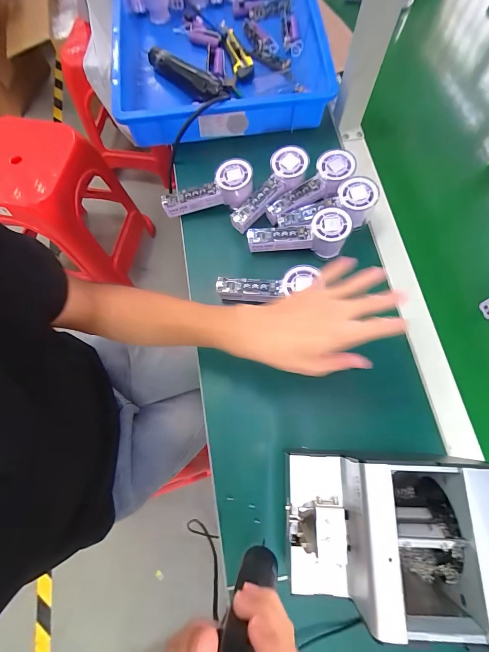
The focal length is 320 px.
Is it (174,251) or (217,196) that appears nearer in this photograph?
(217,196)

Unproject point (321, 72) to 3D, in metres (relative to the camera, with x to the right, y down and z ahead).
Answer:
(0.141, -0.460, 0.575)

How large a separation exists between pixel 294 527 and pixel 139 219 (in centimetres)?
135.0

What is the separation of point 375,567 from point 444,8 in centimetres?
142.9

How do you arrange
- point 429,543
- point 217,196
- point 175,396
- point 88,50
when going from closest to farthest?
point 429,543, point 217,196, point 175,396, point 88,50

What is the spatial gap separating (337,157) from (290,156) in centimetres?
7.3

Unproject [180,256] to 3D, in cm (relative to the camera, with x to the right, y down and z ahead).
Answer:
(-40.1, -43.7, 198.0)

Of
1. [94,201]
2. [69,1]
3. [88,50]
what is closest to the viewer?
[88,50]

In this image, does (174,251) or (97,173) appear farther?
(174,251)

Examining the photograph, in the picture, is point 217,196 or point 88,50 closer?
point 217,196

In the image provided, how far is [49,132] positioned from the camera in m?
1.031

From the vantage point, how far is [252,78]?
0.623 meters

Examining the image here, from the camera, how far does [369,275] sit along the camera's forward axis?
1.146 feet

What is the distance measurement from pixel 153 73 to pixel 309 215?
0.496 meters

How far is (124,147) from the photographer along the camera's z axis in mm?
1495

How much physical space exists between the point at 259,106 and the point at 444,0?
0.949 m

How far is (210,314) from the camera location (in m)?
0.340

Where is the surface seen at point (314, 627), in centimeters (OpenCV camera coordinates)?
(7.8, 33.4, 35.1)

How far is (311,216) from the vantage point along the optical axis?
0.478m

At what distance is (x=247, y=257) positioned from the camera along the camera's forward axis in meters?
0.557

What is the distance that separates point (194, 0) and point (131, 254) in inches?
38.77

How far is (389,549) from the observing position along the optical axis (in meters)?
0.248

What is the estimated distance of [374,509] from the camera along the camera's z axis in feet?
0.854
